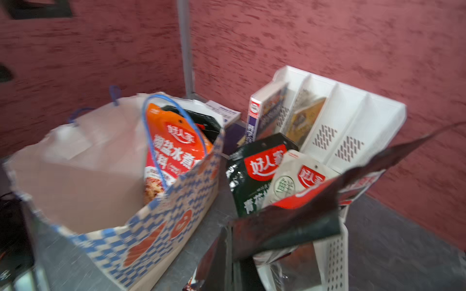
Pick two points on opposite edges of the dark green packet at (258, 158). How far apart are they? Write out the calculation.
True size ~ 15.7 cm
Opposite edges: (233, 198), (276, 133)
Apparent size = sqrt((276 - 233)**2 + (198 - 133)**2) = 78 px
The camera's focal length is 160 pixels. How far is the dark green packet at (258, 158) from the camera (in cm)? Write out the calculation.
Distance = focal length * true size / apparent size = 160 * 15.7 / 78 = 32.2 cm
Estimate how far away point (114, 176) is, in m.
0.358
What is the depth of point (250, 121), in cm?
45.0
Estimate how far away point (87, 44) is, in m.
0.548
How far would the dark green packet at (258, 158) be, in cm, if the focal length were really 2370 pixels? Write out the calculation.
Distance = focal length * true size / apparent size = 2370 * 15.7 / 78 = 477.0 cm
